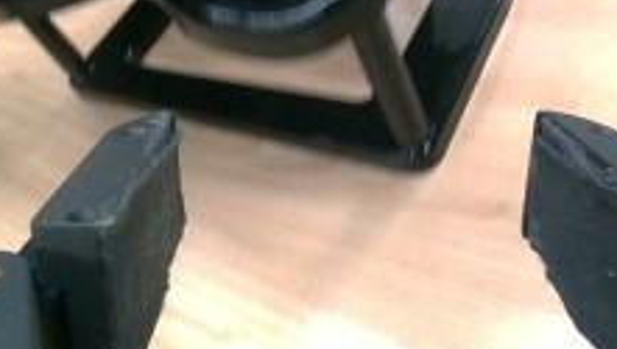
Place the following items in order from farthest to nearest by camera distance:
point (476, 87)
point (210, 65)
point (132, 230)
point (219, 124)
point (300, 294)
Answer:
point (210, 65)
point (219, 124)
point (476, 87)
point (300, 294)
point (132, 230)

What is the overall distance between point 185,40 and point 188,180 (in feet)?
0.41

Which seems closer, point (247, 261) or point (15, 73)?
point (247, 261)

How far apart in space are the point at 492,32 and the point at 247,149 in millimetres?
140

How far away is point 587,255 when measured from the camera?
0.09m

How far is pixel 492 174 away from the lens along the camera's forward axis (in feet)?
0.86

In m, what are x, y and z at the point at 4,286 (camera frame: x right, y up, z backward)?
(-0.033, -0.012, -0.066)

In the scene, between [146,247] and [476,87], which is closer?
[146,247]

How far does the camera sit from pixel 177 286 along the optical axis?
290mm

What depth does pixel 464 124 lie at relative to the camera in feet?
0.92

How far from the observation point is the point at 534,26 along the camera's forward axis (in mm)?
299

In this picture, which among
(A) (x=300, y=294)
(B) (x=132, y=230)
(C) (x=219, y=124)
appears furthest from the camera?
(C) (x=219, y=124)

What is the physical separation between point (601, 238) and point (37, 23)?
365mm

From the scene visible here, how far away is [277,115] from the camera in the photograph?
314mm

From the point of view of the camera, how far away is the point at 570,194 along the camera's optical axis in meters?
0.09

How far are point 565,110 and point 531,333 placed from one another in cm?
10.2

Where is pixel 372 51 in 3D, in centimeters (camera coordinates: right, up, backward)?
(2.4, 4.6, -22.5)

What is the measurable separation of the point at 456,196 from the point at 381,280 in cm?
4.8

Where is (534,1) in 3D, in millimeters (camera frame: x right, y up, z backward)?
(117, 90, -308)

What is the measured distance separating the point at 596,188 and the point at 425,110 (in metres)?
0.20

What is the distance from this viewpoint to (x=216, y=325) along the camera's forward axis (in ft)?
0.89

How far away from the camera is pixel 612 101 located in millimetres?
259

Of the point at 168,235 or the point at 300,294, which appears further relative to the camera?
the point at 300,294
